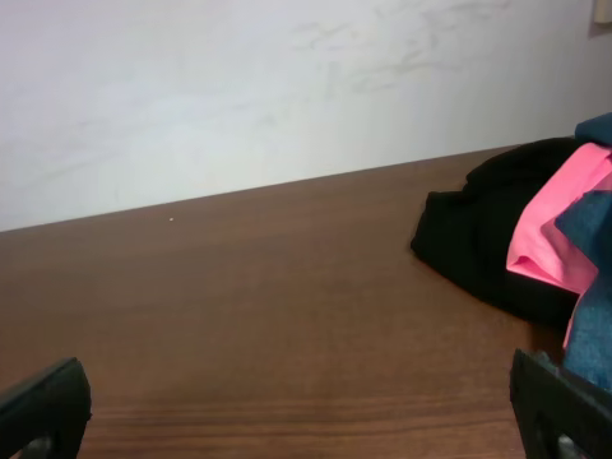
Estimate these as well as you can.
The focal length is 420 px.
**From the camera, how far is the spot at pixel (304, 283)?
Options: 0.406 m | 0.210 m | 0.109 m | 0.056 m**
0.406 m

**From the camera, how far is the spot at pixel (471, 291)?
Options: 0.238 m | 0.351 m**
0.351 m

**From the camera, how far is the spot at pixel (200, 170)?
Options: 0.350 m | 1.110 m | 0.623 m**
0.623 m

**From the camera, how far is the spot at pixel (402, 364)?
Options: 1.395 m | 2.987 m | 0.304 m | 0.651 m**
0.304 m

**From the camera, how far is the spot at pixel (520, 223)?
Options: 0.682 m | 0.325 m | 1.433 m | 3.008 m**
0.325 m

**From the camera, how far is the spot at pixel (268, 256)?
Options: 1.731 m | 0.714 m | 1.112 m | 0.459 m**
0.459 m

